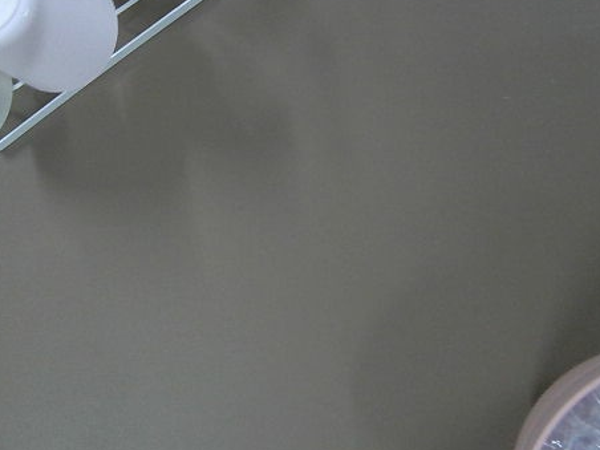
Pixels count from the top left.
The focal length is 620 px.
What depth does the camera see the point at (185, 429) at? Tell me briefly.
Answer:
The distance between the lens and the point at (185, 429) is 454 mm.
How far away does the point at (266, 440) sit from the point where this was shot? Tell me briefly.
Answer:
The camera sees the point at (266, 440) at a depth of 452 mm.
Q: distance between the point at (118, 280) and the point at (388, 398)? Tell me briefly.
Answer:
Measured point to point, the point at (118, 280) and the point at (388, 398) are 211 mm apart.
Has the point at (385, 398) got more than 600 mm of space between it and the camera?
Answer:
no
200 mm — is the point at (491, 116) closer than that to the camera?
Answer:
no
